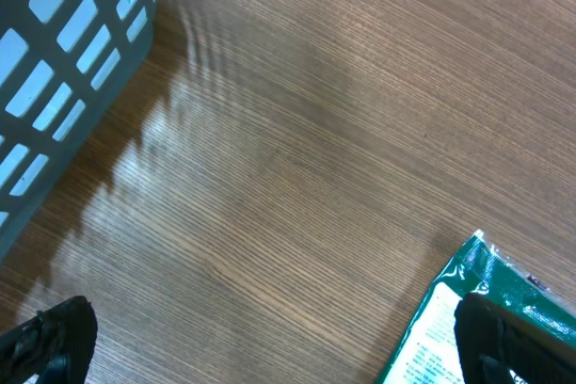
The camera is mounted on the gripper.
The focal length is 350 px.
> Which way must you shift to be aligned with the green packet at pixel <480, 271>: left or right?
Right
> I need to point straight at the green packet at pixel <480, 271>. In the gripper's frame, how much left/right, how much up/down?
Right 15 centimeters, down 9 centimeters
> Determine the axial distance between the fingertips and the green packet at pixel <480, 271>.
13 centimeters
